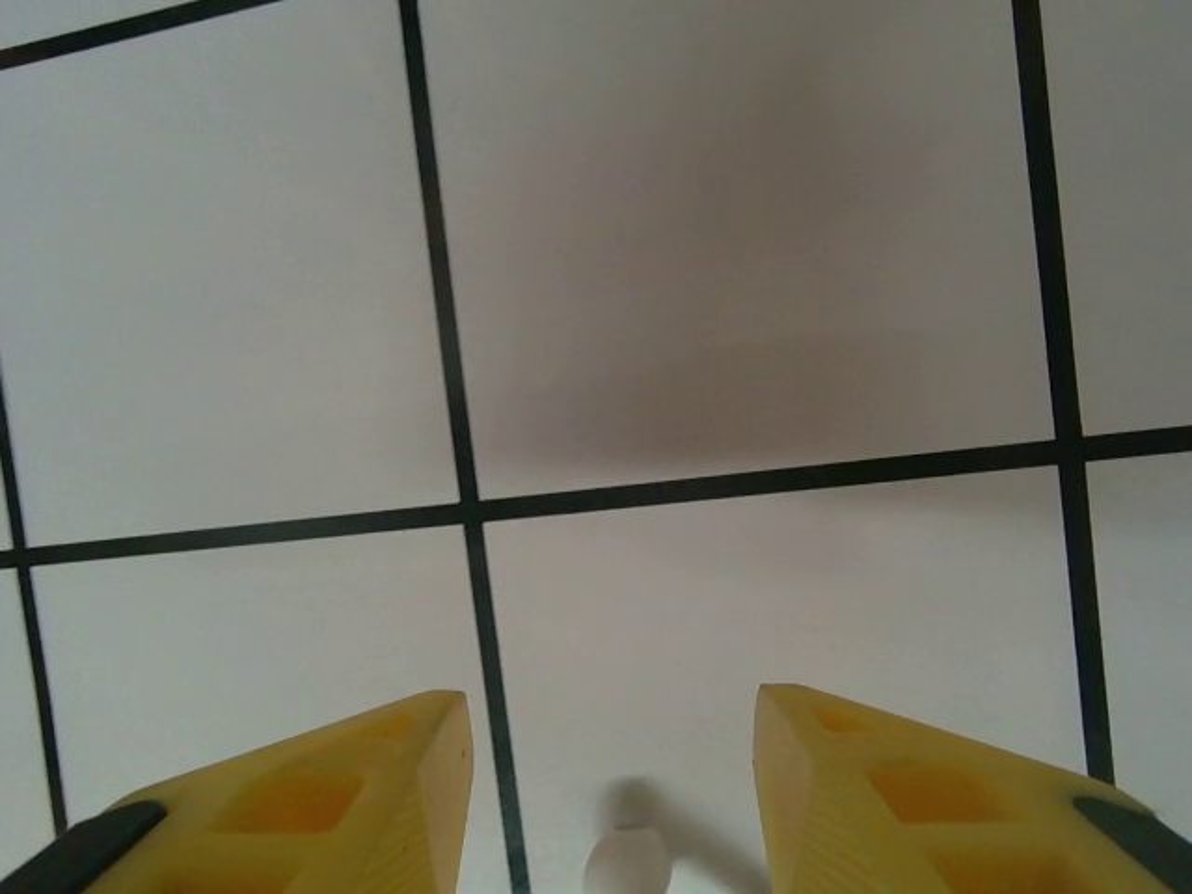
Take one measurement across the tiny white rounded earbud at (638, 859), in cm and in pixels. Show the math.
Physical size ≈ 1.6 cm
Opposite edges: (587, 859), (673, 859)
Size in the image = 673 - 587 = 86 px
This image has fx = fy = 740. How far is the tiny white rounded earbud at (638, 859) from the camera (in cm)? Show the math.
Distance = focal length × physical size / size in the image = 740 × 1.6 / 86 = 13.8 cm
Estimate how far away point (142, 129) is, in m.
0.142
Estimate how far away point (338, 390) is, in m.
0.138
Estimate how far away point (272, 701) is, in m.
0.144
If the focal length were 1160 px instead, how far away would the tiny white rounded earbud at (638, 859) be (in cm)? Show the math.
Distance = focal length × physical size / size in the image = 1160 × 1.6 / 86 = 21.6 cm
